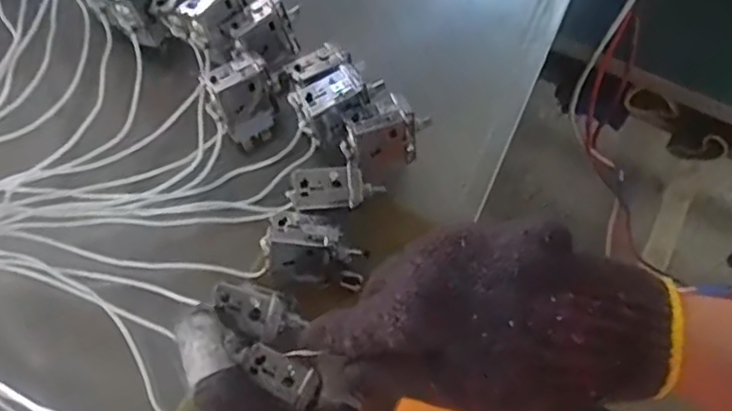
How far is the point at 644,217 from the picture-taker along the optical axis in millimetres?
1339

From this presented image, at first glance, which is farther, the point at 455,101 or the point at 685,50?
the point at 455,101

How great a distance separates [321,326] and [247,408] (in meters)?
0.049

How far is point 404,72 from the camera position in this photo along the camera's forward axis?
2.838 feet

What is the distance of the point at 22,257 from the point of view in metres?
0.378

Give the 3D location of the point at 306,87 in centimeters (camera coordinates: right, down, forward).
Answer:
(-3.5, -7.0, 38.0)

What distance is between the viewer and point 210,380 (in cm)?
29.0

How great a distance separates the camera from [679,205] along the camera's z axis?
1202mm

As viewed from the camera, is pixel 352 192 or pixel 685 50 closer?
pixel 352 192

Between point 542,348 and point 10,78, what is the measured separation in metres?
0.379

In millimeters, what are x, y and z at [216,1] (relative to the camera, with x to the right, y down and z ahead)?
(-95, -130, 411)

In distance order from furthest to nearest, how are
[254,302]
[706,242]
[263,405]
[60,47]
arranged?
[706,242], [60,47], [254,302], [263,405]

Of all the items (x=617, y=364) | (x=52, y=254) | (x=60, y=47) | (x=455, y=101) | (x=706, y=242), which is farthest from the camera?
(x=706, y=242)

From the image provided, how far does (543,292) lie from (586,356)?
0.027 m

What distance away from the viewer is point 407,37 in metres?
0.832

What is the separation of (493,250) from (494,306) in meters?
0.023

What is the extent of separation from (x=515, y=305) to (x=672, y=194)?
1093mm

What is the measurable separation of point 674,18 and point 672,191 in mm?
654

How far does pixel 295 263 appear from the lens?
368 mm

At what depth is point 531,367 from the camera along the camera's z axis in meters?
0.237

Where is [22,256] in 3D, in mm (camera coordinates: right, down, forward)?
(-201, 30, 378)

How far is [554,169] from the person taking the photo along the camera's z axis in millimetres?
1269

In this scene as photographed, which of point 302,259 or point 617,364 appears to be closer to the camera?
point 617,364
